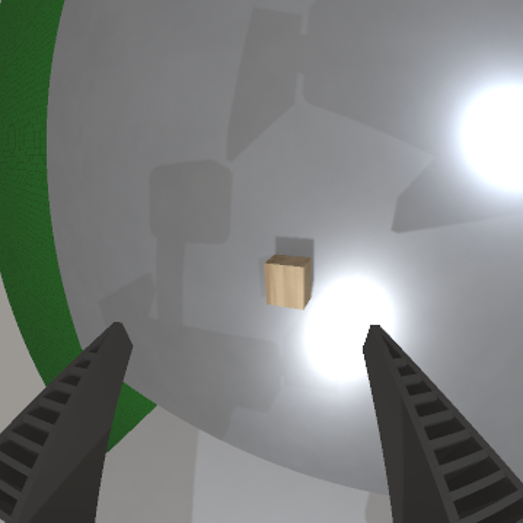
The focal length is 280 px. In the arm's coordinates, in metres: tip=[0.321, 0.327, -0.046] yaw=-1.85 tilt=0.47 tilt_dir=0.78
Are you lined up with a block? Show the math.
Block: at (289, 281)
Going straight down, the gripper lands at: (292, 282)
Gap right in the image ≈ -0.002 m
Gap up in the image ≈ 0.000 m
Image right, in the arm's axes = (cos(yaw), sin(yaw)) = (cos(-1.85), sin(-1.85)) = (-0.276, -0.961)
Image up, in the arm's axes = (-sin(yaw), cos(yaw)) = (0.961, -0.276)
Move = gap right × image right + gap up × image up = -0.002 × (-0.276, -0.961) + 0.000 × (0.961, -0.276) = (0.001, 0.002) m
New position = tip + move = (0.321, 0.327) + (0.001, 0.002) = (0.322, 0.329) m
Length of the move = √(0.001² + 0.002²) = 0.002 m
Lined up (within 0.02 m)? 0.002 < 0.02, so yes
